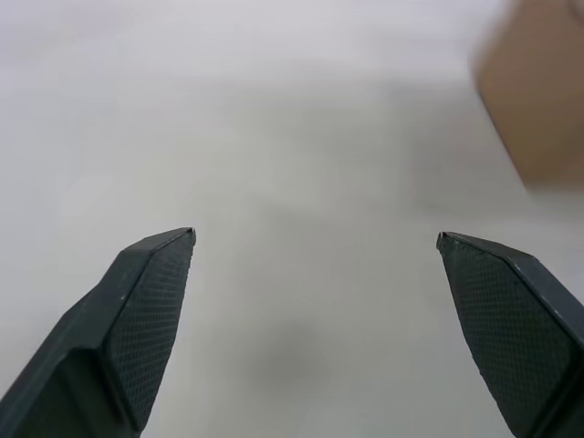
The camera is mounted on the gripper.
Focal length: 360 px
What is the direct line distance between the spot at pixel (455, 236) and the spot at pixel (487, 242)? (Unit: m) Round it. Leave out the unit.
0.01

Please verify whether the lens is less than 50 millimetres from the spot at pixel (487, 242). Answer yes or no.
no

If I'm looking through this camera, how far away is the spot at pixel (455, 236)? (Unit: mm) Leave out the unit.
95

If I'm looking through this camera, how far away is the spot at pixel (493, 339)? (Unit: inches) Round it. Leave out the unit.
3

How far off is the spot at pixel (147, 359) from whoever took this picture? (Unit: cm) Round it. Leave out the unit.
7

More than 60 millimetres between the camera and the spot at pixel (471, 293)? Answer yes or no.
yes

